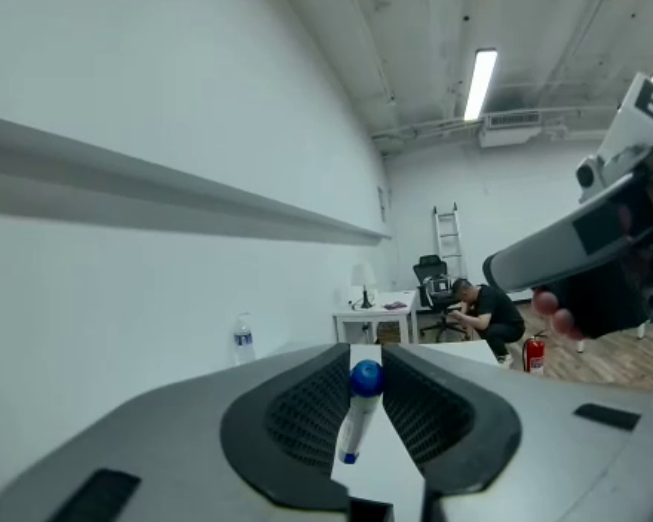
<question>How much more depth does the surface at <494, 94> have than the surface at <159, 229>? Give it in metres. Reply in plain English.</question>
<answer>The surface at <494, 94> sits 1.39 m further back.</answer>
<question>How far from the camera would you say the surface at <250, 240> is? Give it in metres. Reply in plain English.</question>
<answer>Maybe 0.97 m.</answer>
<question>Estimate how far the surface at <250, 240> lies from the surface at <159, 229> in the physical scene. Give it in metres. Reply in plain English.</question>
<answer>Roughly 0.40 m in a straight line.</answer>
<question>Pick the nearer of the surface at <307, 128> and the surface at <432, 324>. Reply in plain English.</question>
<answer>Pretty sure it's the surface at <307, 128>.</answer>
<question>In this picture, how far from the camera is the surface at <396, 245>? Give it in metres. Reply in plain English.</question>
<answer>Its depth is about 3.53 m.</answer>
<question>So how far away from us is the surface at <221, 192> in this picture? Give it in metres. Reply in plain English.</question>
<answer>Depth: 0.75 m.</answer>
